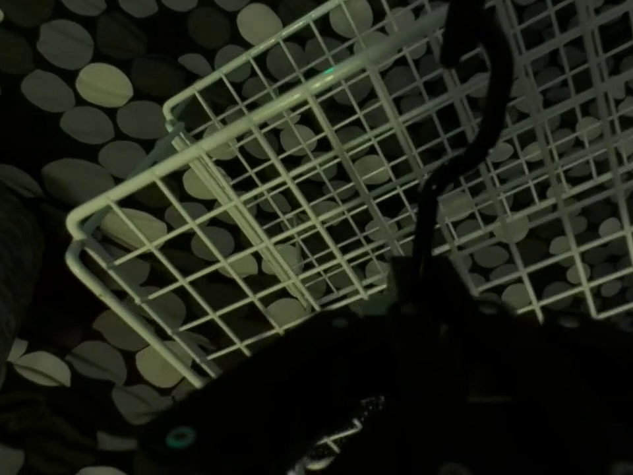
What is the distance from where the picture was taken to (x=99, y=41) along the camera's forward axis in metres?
0.517

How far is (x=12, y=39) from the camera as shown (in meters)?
0.520

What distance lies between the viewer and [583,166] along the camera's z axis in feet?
1.897

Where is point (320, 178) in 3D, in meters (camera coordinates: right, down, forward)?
(0.005, -0.072, 0.594)

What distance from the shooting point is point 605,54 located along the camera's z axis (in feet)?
1.658

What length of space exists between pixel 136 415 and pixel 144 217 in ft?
1.239

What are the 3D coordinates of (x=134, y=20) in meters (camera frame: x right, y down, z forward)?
(-0.188, -0.224, 0.506)

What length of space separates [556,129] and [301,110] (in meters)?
0.298

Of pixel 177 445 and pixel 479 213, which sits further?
pixel 479 213

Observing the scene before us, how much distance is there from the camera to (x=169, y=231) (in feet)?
2.096

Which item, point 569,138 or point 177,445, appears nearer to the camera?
point 177,445

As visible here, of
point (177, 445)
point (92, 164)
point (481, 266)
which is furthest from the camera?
point (481, 266)

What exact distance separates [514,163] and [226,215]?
1.183ft

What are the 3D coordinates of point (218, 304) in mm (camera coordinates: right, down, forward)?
(-141, 97, 702)

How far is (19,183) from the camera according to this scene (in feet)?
1.982

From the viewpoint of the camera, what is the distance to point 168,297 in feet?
2.274

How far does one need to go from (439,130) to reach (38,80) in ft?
1.457

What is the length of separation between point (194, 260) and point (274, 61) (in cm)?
28.9

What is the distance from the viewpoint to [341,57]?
512mm

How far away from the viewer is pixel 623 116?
54.1cm

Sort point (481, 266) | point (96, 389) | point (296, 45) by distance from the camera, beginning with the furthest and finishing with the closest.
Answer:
point (96, 389), point (481, 266), point (296, 45)

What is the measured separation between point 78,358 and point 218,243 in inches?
12.24

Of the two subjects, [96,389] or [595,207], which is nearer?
[595,207]
